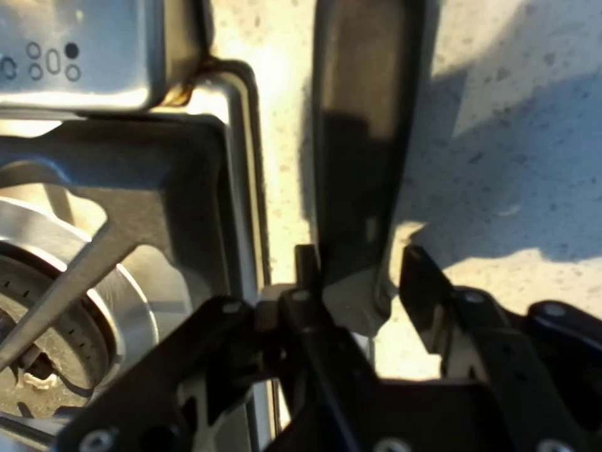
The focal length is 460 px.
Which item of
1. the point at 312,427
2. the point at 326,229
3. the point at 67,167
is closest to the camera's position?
the point at 312,427

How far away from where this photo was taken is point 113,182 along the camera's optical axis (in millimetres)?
128

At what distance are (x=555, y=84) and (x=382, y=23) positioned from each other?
0.186ft

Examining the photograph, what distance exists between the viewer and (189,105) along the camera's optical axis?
0.142 m

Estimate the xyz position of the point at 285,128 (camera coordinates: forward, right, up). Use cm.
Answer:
(15.6, -0.6, 3.3)

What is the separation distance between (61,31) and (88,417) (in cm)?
9.9

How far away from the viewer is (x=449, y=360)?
13.3 cm

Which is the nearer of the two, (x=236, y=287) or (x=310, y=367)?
(x=310, y=367)

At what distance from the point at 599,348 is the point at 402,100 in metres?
0.077

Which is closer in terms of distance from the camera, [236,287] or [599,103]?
[599,103]

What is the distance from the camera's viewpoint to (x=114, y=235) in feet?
0.451

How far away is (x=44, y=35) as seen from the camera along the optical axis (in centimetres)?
12.1

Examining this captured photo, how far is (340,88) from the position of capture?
127 millimetres

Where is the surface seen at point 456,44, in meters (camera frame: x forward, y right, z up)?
(0.135, 0.044, 0.052)

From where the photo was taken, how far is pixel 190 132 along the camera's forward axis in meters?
0.141

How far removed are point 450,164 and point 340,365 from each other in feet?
0.292

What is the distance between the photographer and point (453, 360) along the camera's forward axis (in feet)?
0.422

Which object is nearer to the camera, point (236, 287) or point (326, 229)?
point (326, 229)

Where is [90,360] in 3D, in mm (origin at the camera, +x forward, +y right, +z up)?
(245, -115, -73)

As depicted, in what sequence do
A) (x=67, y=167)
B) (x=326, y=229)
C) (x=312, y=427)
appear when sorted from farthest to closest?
1. (x=326, y=229)
2. (x=67, y=167)
3. (x=312, y=427)

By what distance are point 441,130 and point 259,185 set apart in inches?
2.58

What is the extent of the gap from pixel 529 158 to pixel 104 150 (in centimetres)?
13.1

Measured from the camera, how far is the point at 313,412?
0.086 metres
